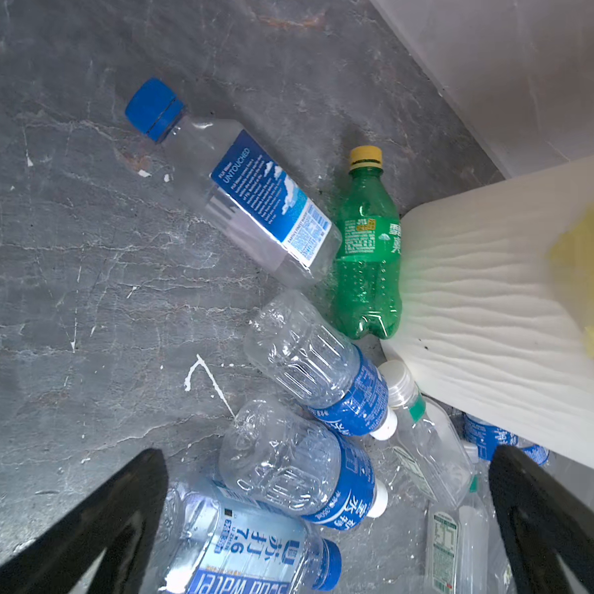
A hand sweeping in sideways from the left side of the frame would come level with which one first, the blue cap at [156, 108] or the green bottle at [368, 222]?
the blue cap
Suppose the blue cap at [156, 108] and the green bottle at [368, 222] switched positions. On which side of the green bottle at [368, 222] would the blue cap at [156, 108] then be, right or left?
right
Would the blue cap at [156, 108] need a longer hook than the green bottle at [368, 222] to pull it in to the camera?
no
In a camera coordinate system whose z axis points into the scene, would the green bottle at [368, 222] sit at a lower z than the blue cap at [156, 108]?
no
